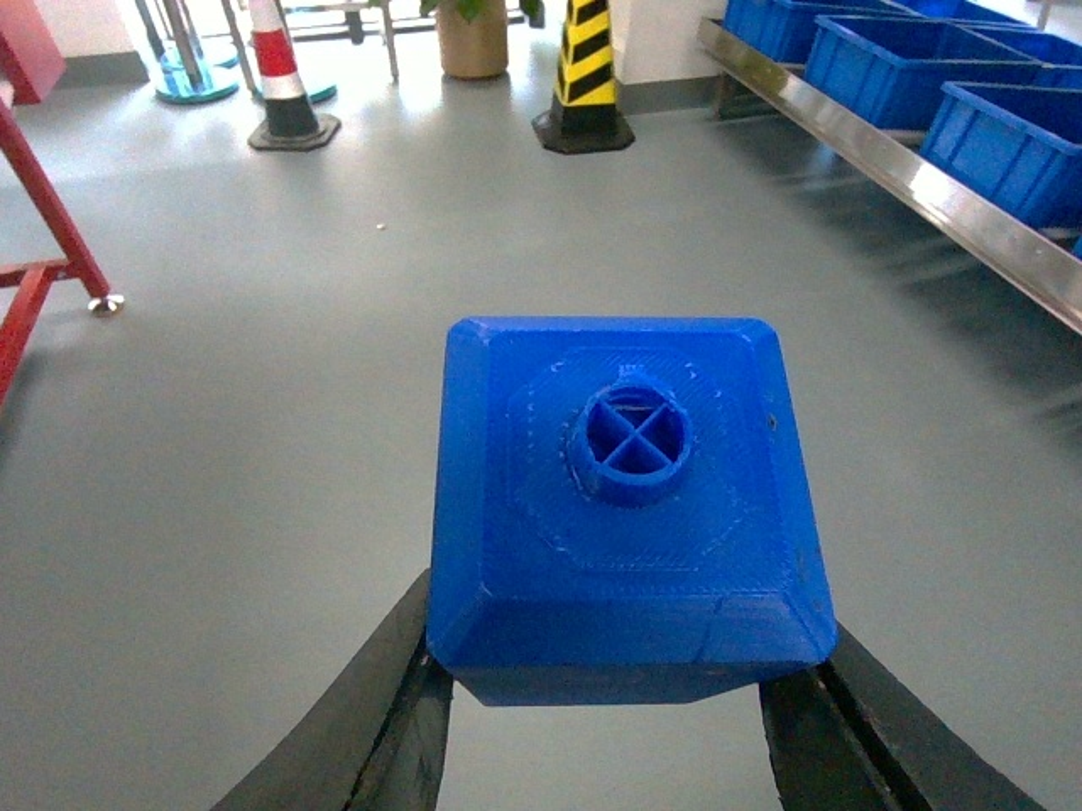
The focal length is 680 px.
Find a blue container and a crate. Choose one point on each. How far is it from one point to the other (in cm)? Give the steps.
Blue container: pixel (626, 541), depth ~ 7.4 cm
Crate: pixel (1008, 142), depth ~ 140.3 cm
Difference across the image ~ 110.3 cm
Depth difference = 140.3 - 7.4 = 132.9 cm
Straight-line distance = sqrt(difference across the image**2 + depth difference**2) = sqrt(110.3**2 + 132.9**2) = 172.7 cm
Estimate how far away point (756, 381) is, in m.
0.09
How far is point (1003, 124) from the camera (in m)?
1.41
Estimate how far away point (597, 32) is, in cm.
223.9
